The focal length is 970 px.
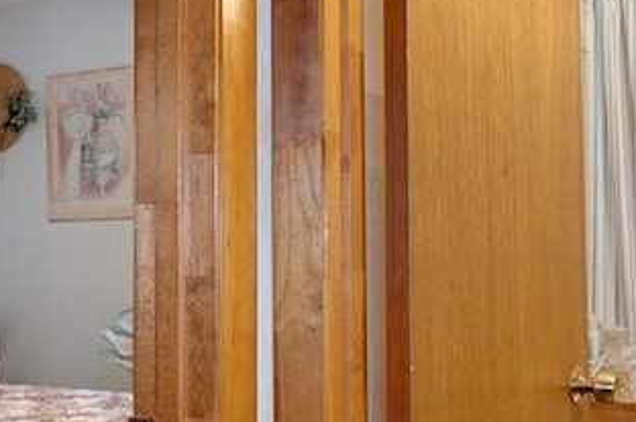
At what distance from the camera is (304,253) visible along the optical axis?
1063 millimetres

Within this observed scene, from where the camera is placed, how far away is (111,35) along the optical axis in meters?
4.27

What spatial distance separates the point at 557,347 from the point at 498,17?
54 centimetres

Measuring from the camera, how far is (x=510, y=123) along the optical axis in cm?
143

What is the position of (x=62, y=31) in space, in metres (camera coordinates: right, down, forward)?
(-1.17, -0.82, 4.40)

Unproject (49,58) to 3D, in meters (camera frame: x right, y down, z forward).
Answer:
(-1.24, -0.71, 4.42)

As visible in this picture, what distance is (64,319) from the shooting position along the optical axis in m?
4.32

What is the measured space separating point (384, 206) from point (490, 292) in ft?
0.86

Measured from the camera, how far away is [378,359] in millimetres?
1142

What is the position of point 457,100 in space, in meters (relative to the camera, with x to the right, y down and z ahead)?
(0.18, -0.14, 1.26)

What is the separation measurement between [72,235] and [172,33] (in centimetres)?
344

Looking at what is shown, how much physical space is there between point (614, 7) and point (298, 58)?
2098 millimetres

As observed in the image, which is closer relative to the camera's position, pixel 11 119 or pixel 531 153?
pixel 531 153

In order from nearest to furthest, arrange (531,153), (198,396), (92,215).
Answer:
1. (198,396)
2. (531,153)
3. (92,215)

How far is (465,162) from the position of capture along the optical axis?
4.17 ft

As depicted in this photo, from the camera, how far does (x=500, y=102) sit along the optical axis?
4.57 feet

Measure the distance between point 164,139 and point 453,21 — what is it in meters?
0.44

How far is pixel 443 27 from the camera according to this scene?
1.23 metres

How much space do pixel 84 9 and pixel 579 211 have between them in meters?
3.15

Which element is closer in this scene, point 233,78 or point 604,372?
point 233,78

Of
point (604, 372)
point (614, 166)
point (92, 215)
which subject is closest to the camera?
point (604, 372)

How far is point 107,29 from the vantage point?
14.1ft

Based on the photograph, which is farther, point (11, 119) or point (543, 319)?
point (11, 119)
